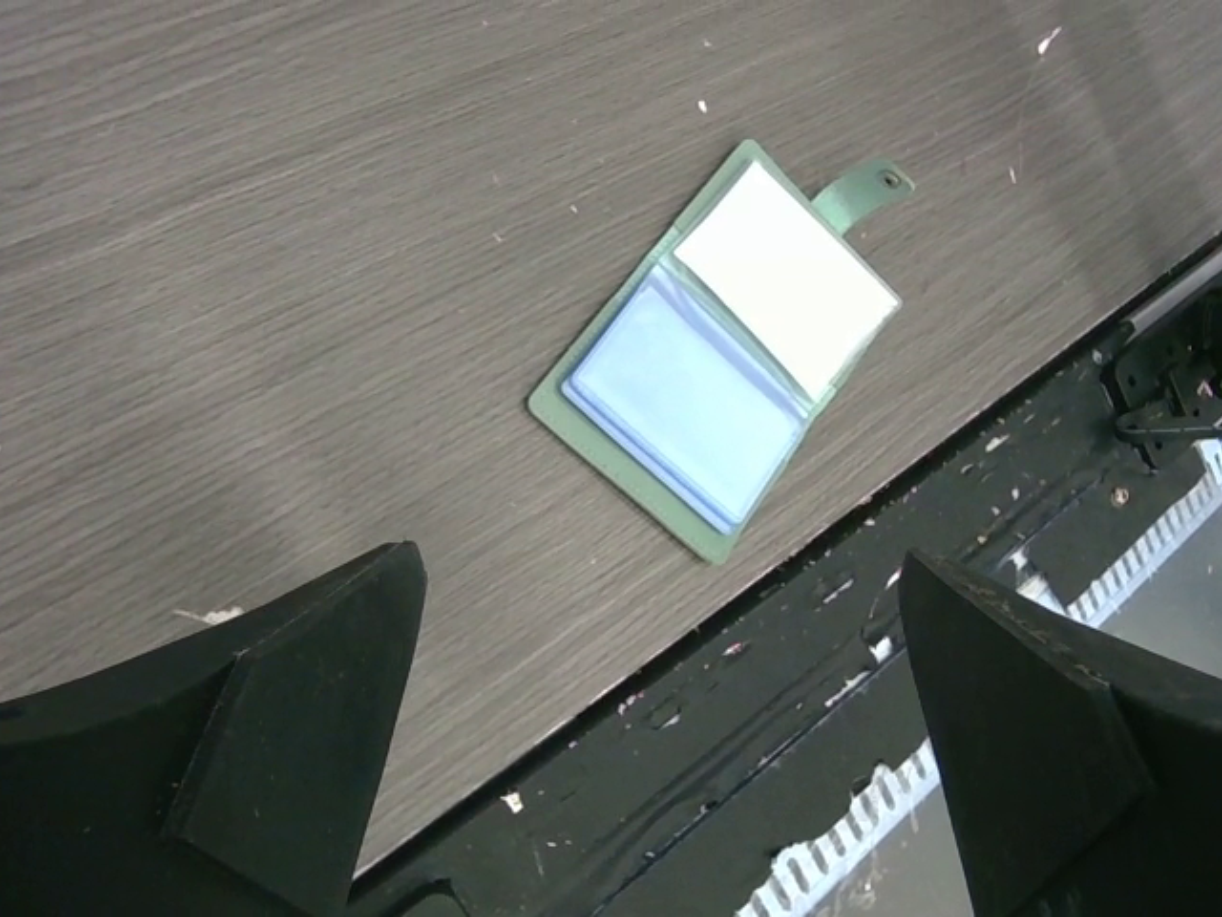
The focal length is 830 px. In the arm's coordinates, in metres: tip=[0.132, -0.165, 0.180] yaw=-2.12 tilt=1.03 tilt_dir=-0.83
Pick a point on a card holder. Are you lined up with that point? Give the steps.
Card holder: pixel (688, 390)
Where the gripper would land if lowered straight down: (466, 552)
Gap right in the image ≈ 0.085 m
Gap up in the image ≈ 0.065 m
Image right, in the arm's axes = (cos(yaw), sin(yaw)) = (cos(-2.12), sin(-2.12)) = (-0.522, -0.853)
Image up, in the arm's axes = (-sin(yaw), cos(yaw)) = (0.853, -0.522)
Move = gap right * image right + gap up * image up = 0.085 * (-0.522, -0.853) + 0.065 * (0.853, -0.522) = (0.011, -0.106) m
Target = tip + move = (0.132, -0.165) + (0.011, -0.106) = (0.143, -0.271) m
Distance to move = sqrt(0.011^2 + (-0.106)^2) = 0.107 m
Lined up (within 0.02 m)? 0.107 >= 0.02, so no
